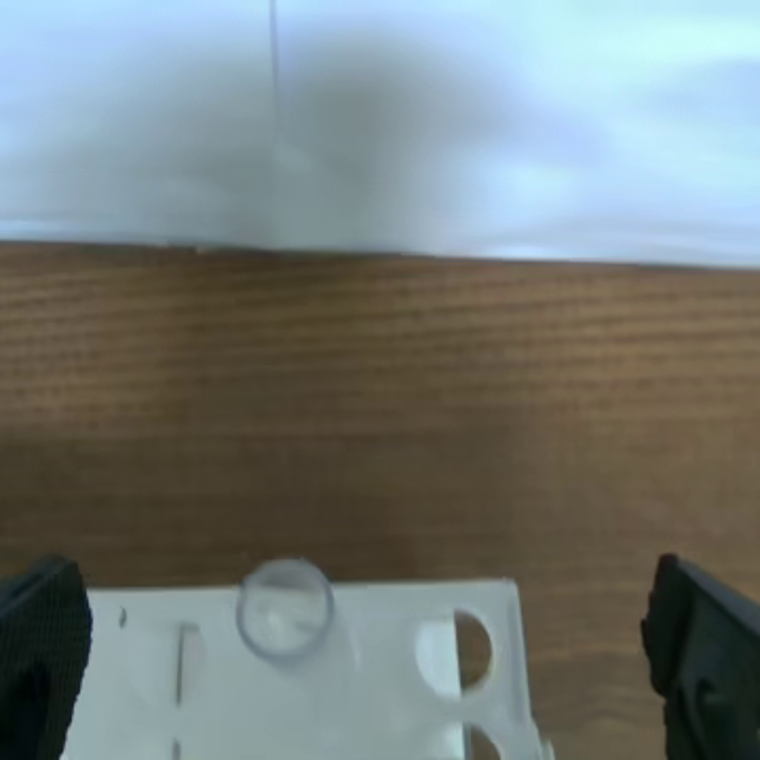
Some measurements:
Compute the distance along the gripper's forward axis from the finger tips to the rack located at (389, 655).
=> Around 3 cm
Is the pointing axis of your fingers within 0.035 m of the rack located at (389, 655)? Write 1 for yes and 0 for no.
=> 0
